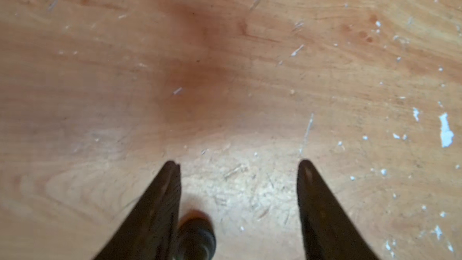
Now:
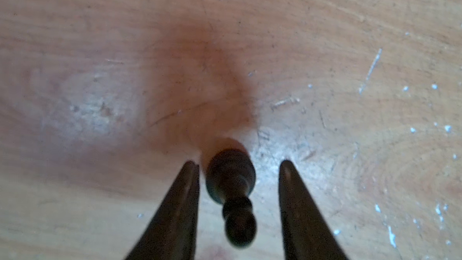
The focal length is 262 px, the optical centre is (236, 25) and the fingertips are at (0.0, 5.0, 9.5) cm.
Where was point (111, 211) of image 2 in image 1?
out of view
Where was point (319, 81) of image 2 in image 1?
[263, 148]
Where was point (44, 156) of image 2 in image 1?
[34, 247]
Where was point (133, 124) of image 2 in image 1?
[108, 209]
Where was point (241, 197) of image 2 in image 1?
out of view
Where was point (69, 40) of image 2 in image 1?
[50, 148]
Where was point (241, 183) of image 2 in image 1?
[201, 252]
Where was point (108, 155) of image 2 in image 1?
[87, 239]
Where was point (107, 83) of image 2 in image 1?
[83, 178]
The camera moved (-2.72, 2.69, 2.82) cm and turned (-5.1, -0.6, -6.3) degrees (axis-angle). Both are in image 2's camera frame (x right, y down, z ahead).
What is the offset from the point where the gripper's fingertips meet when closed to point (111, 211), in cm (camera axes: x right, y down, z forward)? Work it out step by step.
In image 1: out of view, so can't triangulate
Estimated depth ≈ 10.6 cm
Right of the camera ≈ -5.1 cm
Down from the camera ≈ 7.1 cm
Offset = (right, down, depth) - fingertips = (-5.1, 7.1, 10.6) - (0.0, 5.0, 9.5) = (-5.1, 2.1, 1.1) cm
Between the fingers? no
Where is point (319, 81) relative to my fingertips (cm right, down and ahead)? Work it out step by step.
In image 1: (263, 148)
Lens distortion: small
With the camera's turn undone = (263, 148) rotated by (5.1, 0.6, 6.3) degrees = (253, 123)
Disparity in x = 253 - 319 = -66 px
Pixels from centre = 253 - 236 = 17 px
Depth = (focal length · move right - pixels from centre · move ahead) / disparity = (262 · (-2.72) - 17 · 2.82) / (-66) = (-712.64 - 47.94) / (-66) = -760.58 / (-66) = 11.5 cm
Right of the camera ≈ 3.6 cm
Down from the camera ≈ 2.3 cm
Offset = (right, down, depth) - fingertips = (3.6, 2.3, 11.5) - (0.0, 5.0, 9.5) = (3.6, -2.7, 2.0) cm
Between the fingers? no
